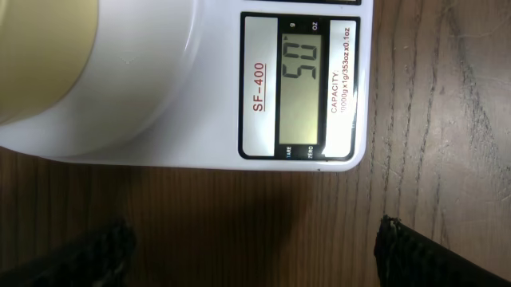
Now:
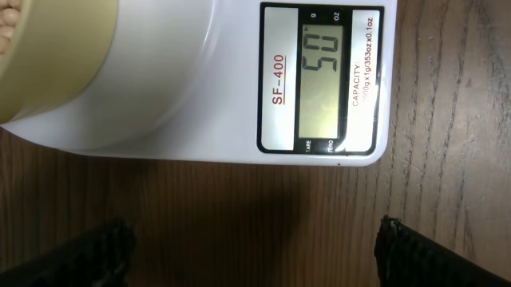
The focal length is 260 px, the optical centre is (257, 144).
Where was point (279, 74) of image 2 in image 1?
[259, 82]
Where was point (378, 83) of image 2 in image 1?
[356, 90]
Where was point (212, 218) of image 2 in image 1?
[196, 224]
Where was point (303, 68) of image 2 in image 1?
[283, 76]
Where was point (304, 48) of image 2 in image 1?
[284, 56]
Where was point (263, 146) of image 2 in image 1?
[245, 152]
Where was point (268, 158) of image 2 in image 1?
[250, 164]
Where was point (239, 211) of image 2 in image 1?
[223, 217]
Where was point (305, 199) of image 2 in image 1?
[288, 204]
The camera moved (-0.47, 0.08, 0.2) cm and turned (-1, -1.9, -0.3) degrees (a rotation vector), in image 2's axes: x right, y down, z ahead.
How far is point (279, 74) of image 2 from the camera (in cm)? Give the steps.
Same point in image 1: (259, 82)
Lens distortion: small
With the camera's turn undone = (259, 82) rotated by (1, 1.9, 0.3) degrees = (268, 77)
Parallax in x = 268 - 279 = -11 px
Pixels from centre = 268 - 257 = 11 px
Depth = (focal length · move right - pixels from centre · move ahead) / parallax = (260 · (-0.47) - 11 · 0.2) / (-11) = (-122.2 - 2.2) / (-11) = -124.4 / (-11) = 11.3 cm
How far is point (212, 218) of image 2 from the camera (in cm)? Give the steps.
Same point in image 1: (196, 224)
Lens distortion: small
With the camera's turn undone = (196, 224) rotated by (1, 1.9, 0.3) degrees = (205, 218)
Parallax in x = 205 - 212 = -7 px, too small to triangulate
Estimated depth ≈ 15.3 cm
